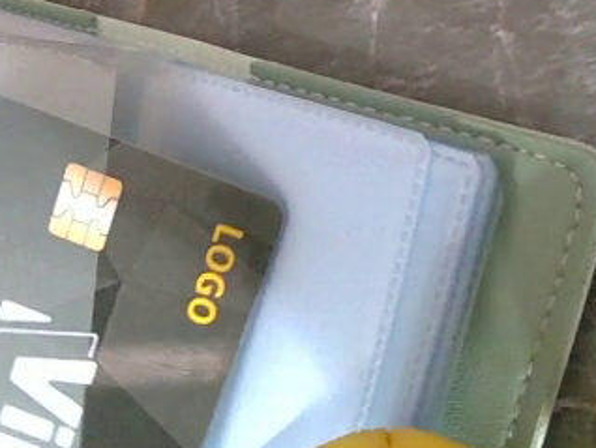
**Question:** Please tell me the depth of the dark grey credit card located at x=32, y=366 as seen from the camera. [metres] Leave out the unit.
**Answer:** 0.114

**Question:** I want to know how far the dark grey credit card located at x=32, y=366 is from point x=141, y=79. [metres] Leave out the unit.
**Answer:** 0.045

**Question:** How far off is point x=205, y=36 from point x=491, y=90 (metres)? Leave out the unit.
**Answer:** 0.055

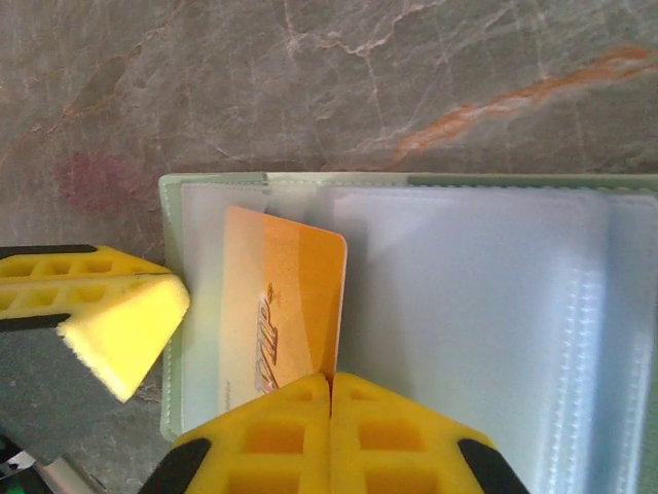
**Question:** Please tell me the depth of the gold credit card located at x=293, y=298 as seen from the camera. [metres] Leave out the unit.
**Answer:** 0.105

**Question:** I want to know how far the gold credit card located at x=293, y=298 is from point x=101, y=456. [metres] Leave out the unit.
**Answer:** 0.171

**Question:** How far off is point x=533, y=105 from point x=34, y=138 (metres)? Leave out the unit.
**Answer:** 0.263

